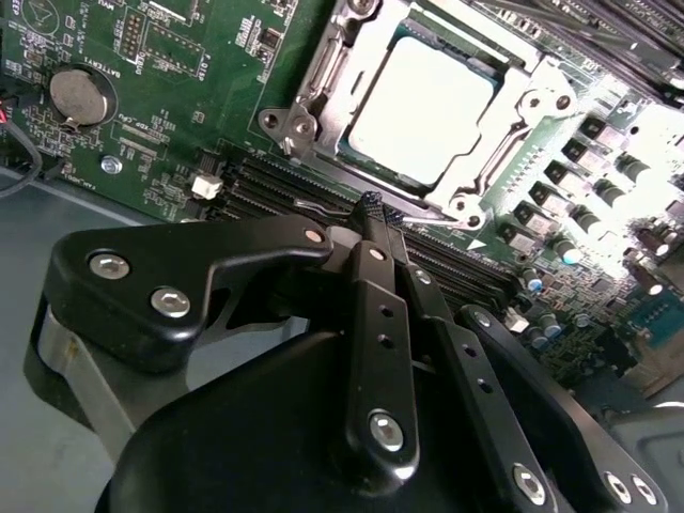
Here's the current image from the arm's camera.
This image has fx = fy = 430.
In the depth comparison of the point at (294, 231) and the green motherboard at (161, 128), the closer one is the point at (294, 231).
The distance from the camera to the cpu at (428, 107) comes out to 15.1 centimetres.
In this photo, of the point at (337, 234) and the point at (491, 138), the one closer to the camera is the point at (337, 234).
